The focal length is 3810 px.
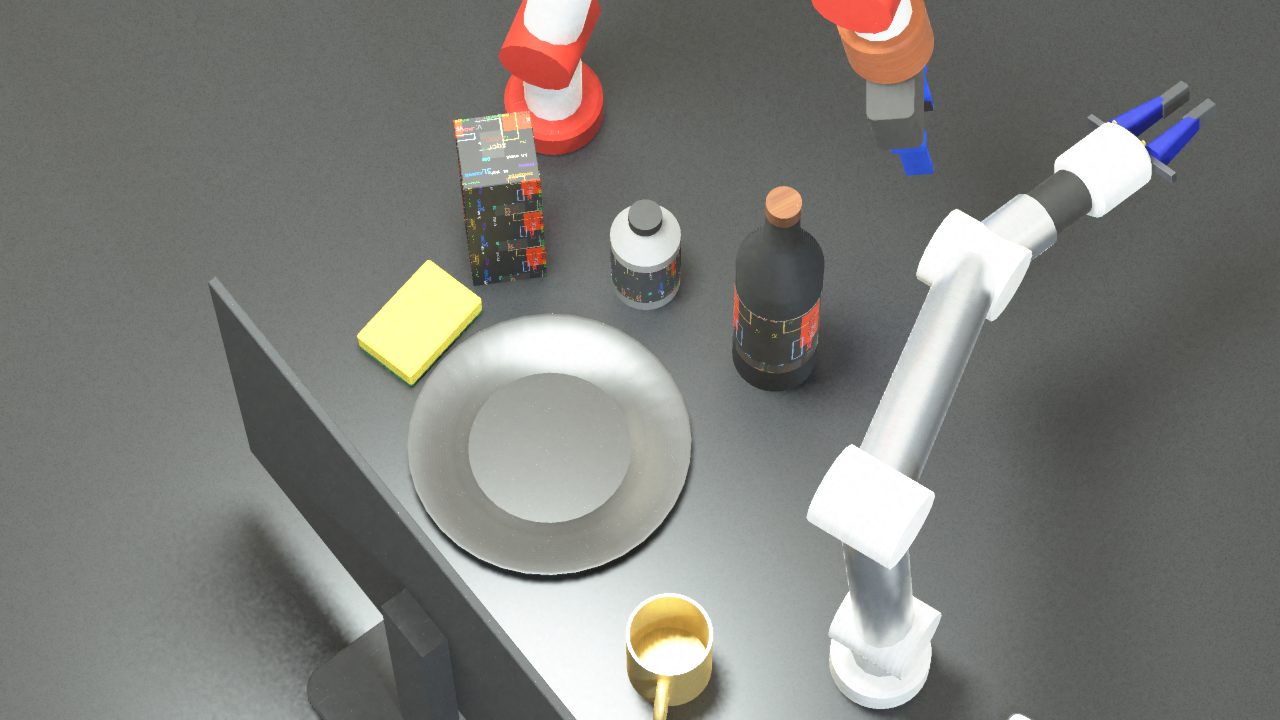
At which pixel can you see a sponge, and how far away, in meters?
[420,323], 3.409 meters

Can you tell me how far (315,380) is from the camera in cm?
341.6

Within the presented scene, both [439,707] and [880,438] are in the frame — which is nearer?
[880,438]

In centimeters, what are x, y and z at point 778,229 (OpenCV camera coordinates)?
(11.5, -10.8, 316.5)

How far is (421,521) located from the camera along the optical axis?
3.359 m

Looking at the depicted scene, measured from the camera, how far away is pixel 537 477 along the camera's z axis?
337.2cm

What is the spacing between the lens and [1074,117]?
3521 millimetres

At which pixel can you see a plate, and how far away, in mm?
(549,444), 3385 mm

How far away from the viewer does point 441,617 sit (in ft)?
9.810

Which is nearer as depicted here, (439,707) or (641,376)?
(439,707)

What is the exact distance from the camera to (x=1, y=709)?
10.793 feet

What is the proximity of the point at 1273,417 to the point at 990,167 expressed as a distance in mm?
349

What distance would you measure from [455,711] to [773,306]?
438 mm

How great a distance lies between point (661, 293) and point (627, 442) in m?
0.141

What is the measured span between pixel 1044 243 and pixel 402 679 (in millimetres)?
641

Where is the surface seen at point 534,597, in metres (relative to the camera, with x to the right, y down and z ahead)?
(-0.092, 0.207, 3.329)

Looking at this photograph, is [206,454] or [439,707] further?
[206,454]

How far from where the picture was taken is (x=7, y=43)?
3.560 m

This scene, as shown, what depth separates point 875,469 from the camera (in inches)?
111.33
